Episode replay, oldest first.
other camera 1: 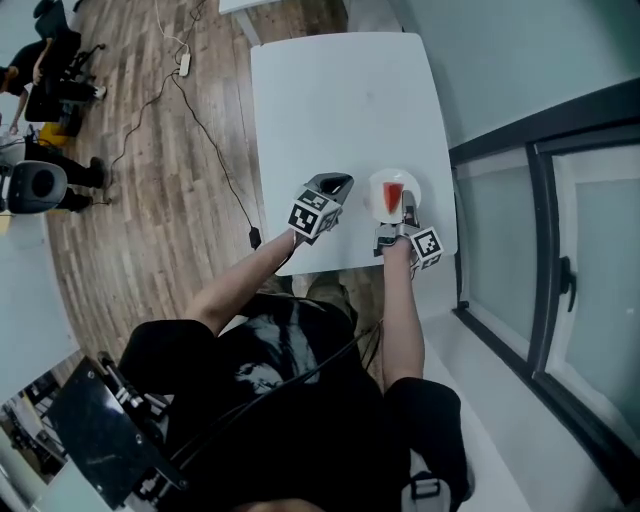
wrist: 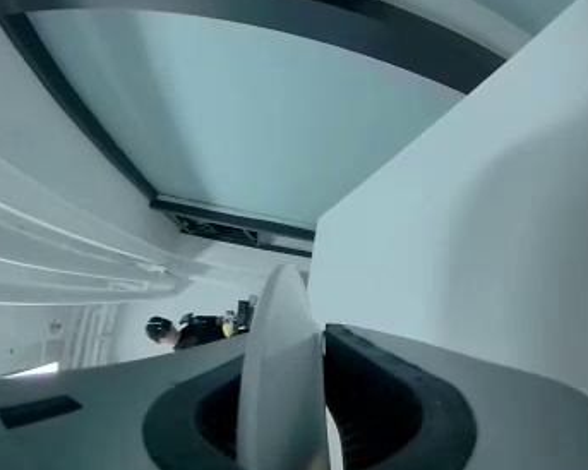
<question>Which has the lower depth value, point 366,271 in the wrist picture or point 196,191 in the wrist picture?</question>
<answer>Point 366,271 in the wrist picture</answer>
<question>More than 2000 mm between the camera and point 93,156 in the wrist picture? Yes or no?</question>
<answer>No</answer>
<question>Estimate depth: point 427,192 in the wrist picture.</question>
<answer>234 mm</answer>
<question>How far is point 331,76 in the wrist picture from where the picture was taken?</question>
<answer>565 mm</answer>
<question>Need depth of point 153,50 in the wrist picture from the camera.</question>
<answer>544 mm</answer>
